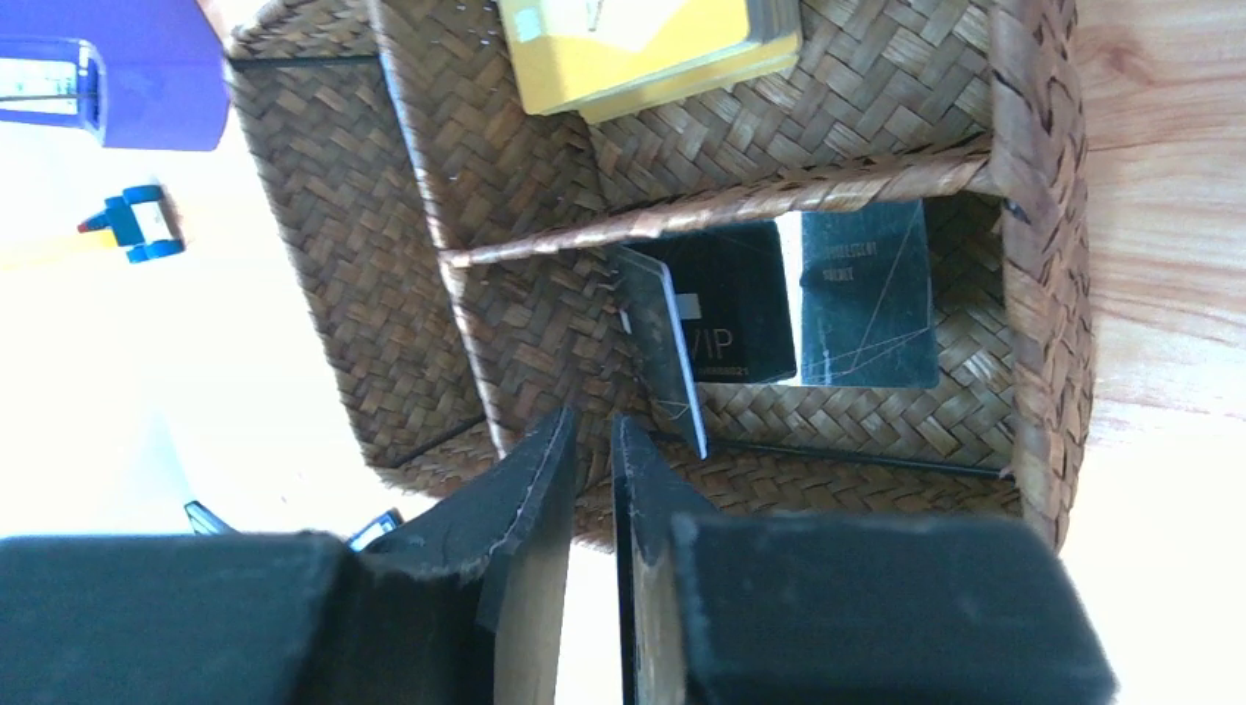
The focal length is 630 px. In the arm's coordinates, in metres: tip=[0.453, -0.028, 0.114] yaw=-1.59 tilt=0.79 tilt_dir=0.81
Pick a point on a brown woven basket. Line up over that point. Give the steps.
Brown woven basket: pixel (923, 109)
Spot straight below the gripper: (726, 342)
Offset right in the image ≈ 0.042 m
Offset up in the image ≈ 0.069 m
Image right, in the arm's axes = (cos(yaw), sin(yaw)) = (cos(-1.59), sin(-1.59)) = (-0.019, -1.000)
Image up, in the arm's axes = (-sin(yaw), cos(yaw)) = (1.000, -0.019)
Move = offset right × image right + offset up × image up = 0.042 × (-0.019, -1.000) + 0.069 × (1.000, -0.019) = (0.068, -0.043) m
Goal = tip + move = (0.453, -0.028) + (0.068, -0.043) = (0.521, -0.071) m
Distance to move = √(0.068² + (-0.043)²) = 0.080 m
Lined up before the move (within 0.02 m)? 0.080 ≥ 0.02, so no
